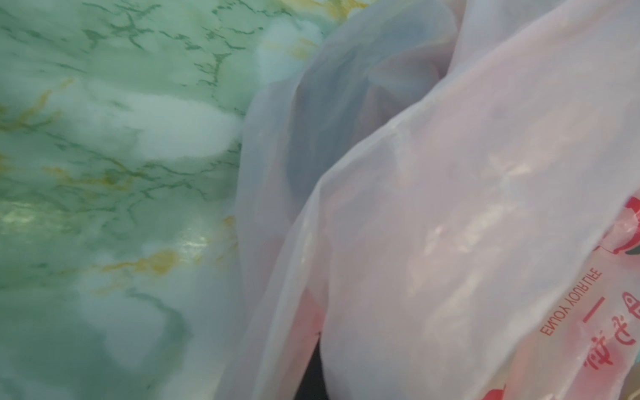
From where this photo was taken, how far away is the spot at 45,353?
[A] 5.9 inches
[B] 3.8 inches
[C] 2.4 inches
B
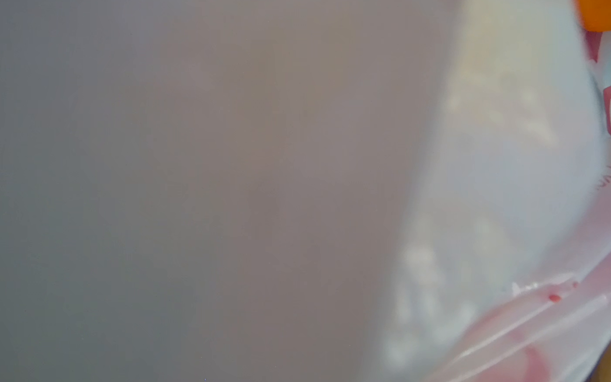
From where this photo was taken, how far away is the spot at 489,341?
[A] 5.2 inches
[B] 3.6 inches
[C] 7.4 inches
B
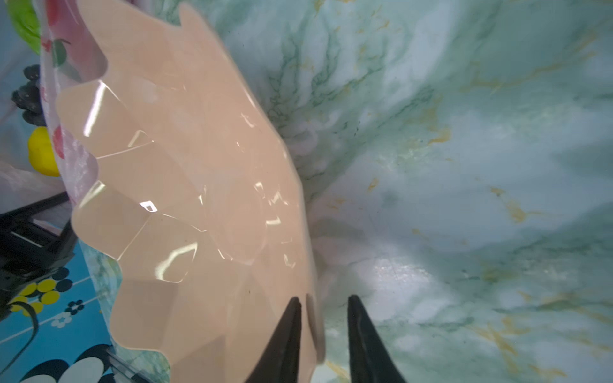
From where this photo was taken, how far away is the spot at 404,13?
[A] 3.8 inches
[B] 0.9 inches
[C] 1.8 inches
A
